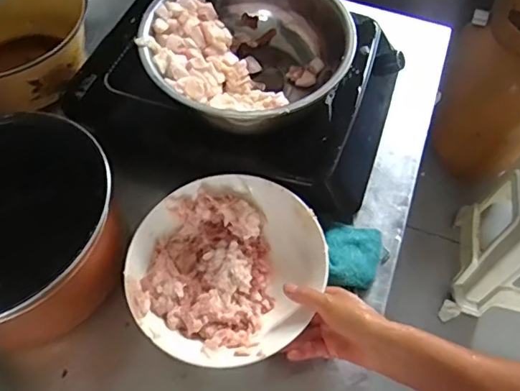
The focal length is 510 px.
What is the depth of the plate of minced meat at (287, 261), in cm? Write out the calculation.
Edges: (122, 272), (327, 270)
Real size ≈ 23.6 cm
Size in pixels = √((327 − 122)² + (272 − 270)²) = 205 px
Depth = focal length × real size / size in pixels = 510 × 23.6 / 205 = 58.7 cm
